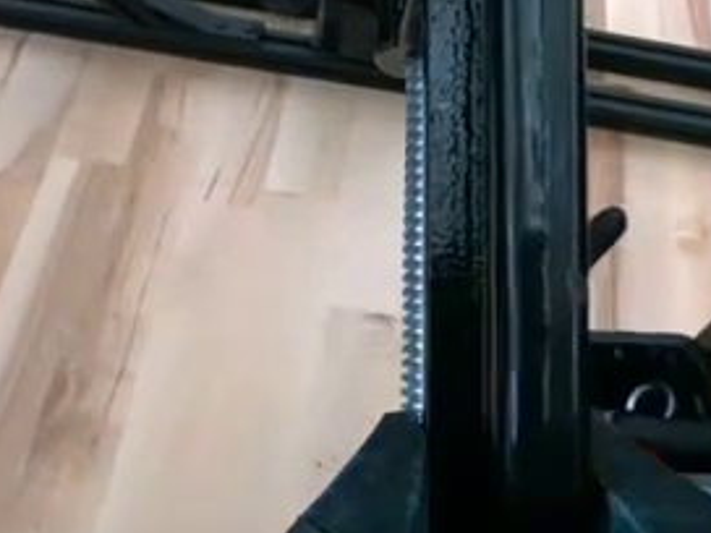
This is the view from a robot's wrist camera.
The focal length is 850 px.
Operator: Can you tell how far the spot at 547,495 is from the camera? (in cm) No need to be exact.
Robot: 8 centimetres
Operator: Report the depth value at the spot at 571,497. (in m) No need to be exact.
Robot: 0.08 metres
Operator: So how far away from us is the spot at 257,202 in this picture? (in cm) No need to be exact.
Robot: 53 centimetres
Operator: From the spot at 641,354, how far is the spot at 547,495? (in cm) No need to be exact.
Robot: 22 centimetres
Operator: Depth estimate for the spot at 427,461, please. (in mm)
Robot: 91 millimetres
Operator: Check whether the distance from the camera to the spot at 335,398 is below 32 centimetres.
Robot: No
